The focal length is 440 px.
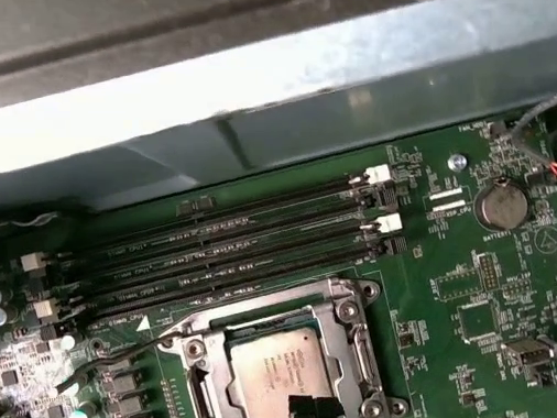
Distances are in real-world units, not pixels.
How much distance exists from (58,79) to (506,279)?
20.1cm

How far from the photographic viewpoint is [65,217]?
0.635 feet

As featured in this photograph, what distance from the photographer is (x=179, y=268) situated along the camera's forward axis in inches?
7.59

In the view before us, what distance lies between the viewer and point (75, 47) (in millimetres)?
46

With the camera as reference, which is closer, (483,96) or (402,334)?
(483,96)

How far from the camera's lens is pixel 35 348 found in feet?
0.64

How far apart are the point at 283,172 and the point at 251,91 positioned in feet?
0.48

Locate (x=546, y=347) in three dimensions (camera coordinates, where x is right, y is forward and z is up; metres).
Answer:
(0.115, 0.182, -0.059)

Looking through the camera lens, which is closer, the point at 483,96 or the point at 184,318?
the point at 483,96

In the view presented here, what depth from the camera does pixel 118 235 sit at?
19.5cm

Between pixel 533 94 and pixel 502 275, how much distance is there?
7.9 centimetres

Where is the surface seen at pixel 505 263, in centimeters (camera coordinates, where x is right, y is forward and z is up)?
(10.3, 19.5, -2.5)

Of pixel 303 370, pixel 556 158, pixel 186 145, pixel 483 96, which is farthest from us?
pixel 556 158

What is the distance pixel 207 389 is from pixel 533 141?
0.18m

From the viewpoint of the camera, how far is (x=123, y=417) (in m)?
0.19

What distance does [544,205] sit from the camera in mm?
196

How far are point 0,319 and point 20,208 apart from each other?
5.9 centimetres

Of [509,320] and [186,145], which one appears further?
[509,320]

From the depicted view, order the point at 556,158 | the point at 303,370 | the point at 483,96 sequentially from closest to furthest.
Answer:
the point at 483,96 < the point at 303,370 < the point at 556,158

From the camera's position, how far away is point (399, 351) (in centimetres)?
19.4

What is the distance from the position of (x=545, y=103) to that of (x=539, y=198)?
0.05m

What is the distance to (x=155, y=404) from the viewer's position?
19.4 centimetres

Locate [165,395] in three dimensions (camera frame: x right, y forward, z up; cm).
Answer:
(-5.2, 19.4, -8.5)
